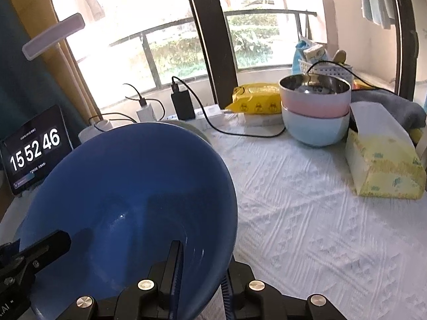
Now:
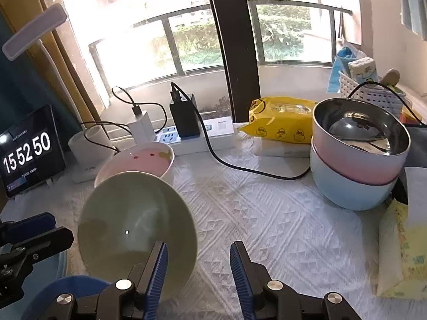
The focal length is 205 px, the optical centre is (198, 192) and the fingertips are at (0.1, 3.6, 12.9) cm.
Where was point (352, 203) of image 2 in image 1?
[319, 139]
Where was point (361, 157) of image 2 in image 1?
[315, 99]
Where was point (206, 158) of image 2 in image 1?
[203, 133]
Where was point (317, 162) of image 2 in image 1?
[288, 116]
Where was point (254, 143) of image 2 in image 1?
[239, 119]
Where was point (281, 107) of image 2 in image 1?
[256, 89]
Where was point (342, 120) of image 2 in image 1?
[301, 87]
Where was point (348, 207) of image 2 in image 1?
[317, 144]
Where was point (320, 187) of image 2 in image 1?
[294, 134]
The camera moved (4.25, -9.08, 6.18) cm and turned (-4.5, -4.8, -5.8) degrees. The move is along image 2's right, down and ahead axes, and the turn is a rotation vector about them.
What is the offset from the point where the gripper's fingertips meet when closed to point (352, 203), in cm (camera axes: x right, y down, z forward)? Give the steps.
In image 1: (319, 139)
Lens distortion: too large to triangulate
Depth by eye ≈ 17.2 cm
Right of the camera ≈ 16.3 cm
Down from the camera ≈ 1.2 cm
Offset = (right, down, depth) − fingertips = (16.3, 1.2, 17.2) − (0.1, 3.6, 12.9) = (16.2, -2.4, 4.3) cm
Between the fingers? no
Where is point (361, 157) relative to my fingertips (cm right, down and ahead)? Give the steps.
In image 1: (315, 99)
Lens distortion: too large to triangulate
Depth by eye ≈ 13.1 cm
Right of the camera ≈ 13.9 cm
Down from the camera ≈ -2.9 cm
Offset = (right, down, depth) − fingertips = (13.9, -2.9, 13.1) − (0.1, 3.6, 12.9) = (13.8, -6.5, 0.2) cm
Between the fingers? no
